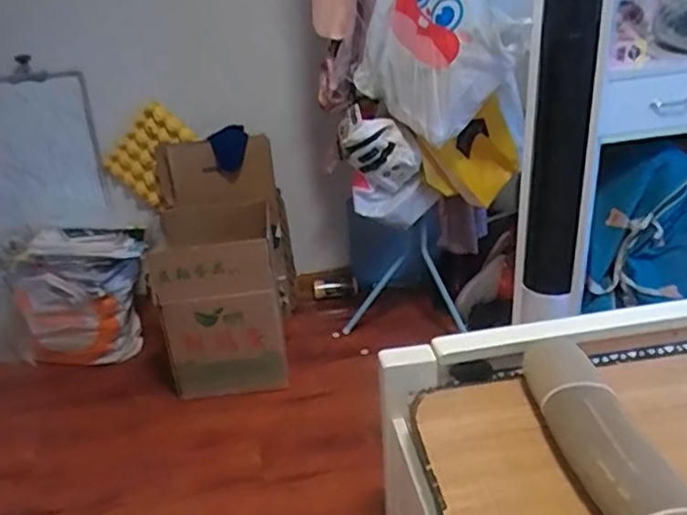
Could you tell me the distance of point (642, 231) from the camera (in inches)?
70.22

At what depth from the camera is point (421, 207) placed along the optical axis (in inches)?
69.96

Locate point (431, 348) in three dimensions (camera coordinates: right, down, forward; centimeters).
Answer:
(15.9, 16.4, 113.8)

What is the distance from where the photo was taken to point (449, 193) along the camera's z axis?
5.704 ft

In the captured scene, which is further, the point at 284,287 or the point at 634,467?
the point at 284,287

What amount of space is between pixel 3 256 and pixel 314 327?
1111 mm

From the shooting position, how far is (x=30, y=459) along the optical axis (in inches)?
62.45

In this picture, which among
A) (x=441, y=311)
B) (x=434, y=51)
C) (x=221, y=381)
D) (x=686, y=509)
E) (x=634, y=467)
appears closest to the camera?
(x=686, y=509)

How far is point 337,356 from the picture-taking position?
1948 millimetres

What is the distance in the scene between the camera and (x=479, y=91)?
1.546 m

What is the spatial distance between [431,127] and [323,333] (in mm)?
771

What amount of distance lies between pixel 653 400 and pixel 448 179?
0.824 m

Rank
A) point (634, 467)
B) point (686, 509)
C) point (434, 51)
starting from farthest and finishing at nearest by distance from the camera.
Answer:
point (434, 51), point (634, 467), point (686, 509)

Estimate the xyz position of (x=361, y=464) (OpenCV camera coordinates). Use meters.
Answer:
(0.044, 0.513, 1.544)

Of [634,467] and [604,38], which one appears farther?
[604,38]

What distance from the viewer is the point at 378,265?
198.1 centimetres

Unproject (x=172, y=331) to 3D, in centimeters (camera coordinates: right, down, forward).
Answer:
(-47.5, 20.6, 169.6)

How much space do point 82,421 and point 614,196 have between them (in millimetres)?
1632

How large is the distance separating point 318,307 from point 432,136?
2.793 feet

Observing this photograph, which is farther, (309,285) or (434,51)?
(309,285)

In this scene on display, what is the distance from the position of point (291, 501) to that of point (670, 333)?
0.874 m

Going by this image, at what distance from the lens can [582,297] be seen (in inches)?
69.63

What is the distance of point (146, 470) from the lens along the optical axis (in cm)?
153.6
